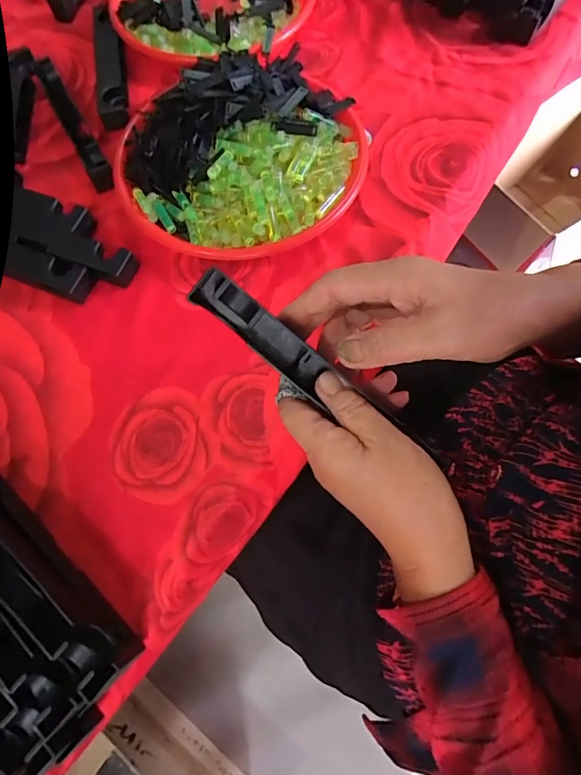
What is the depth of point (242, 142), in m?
0.389
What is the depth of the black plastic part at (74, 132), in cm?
46.6
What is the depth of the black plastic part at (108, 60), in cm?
50.2
